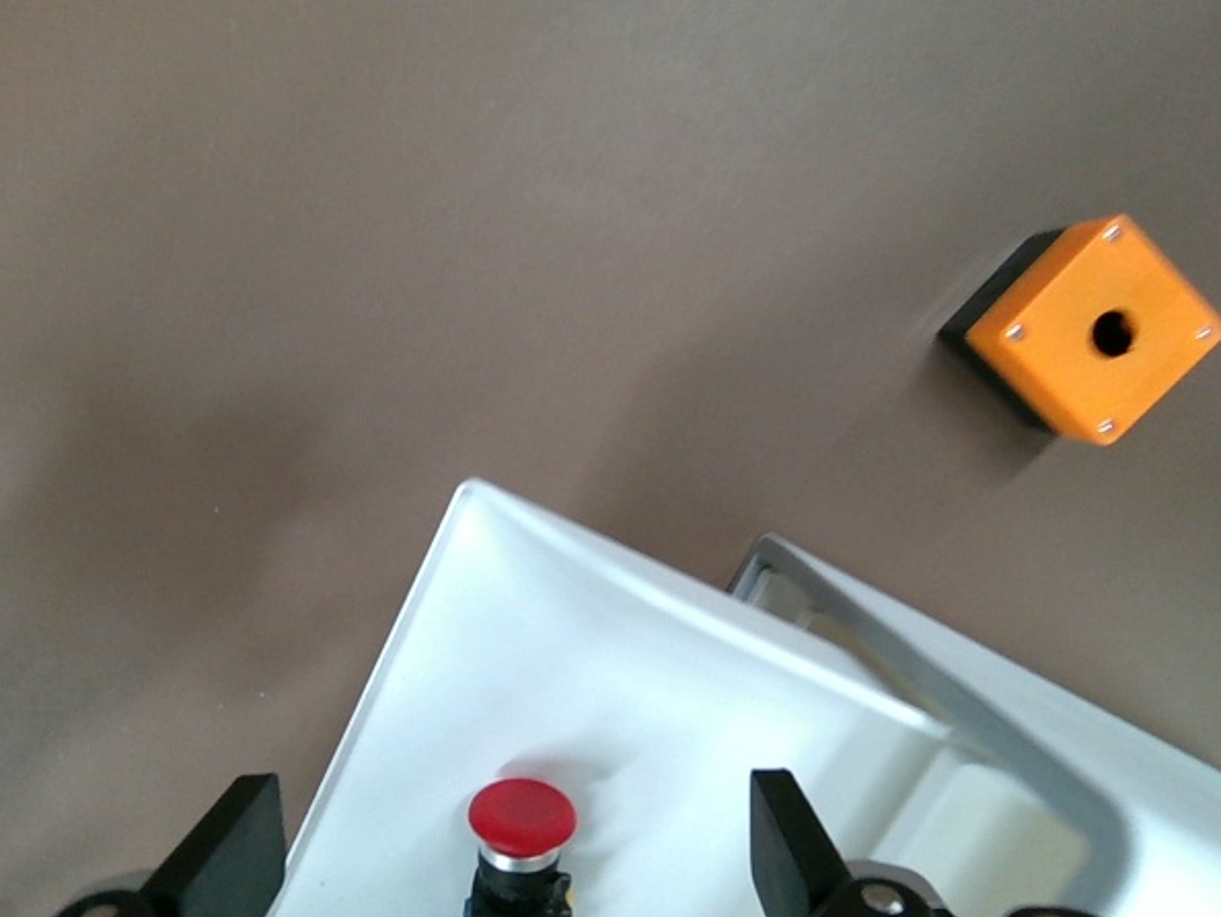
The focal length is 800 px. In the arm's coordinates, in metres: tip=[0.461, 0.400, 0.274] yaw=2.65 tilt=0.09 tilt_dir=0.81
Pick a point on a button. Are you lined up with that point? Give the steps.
Button: at (516, 848)
Where the gripper would land: (541, 600)
Gap right in the picture: about -0.009 m
Gap up in the picture: about -0.079 m
Picture right, in the arm's axes = (cos(yaw), sin(yaw)) = (cos(2.65), sin(2.65)) = (-0.882, 0.472)
Picture up, in the arm's axes = (-sin(yaw), cos(yaw)) = (-0.472, -0.882)
Move = gap right * picture right + gap up * picture up = -0.009 * (-0.882, 0.472) + (-0.079) * (-0.472, -0.882) = (0.045, 0.065) m
New position = tip + move = (0.461, 0.400) + (0.045, 0.065) = (0.506, 0.465) m
Distance to move = sqrt(0.045^2 + 0.065^2) = 0.079 m
Lined up (within 0.02 m)? 0.079 >= 0.02, so no
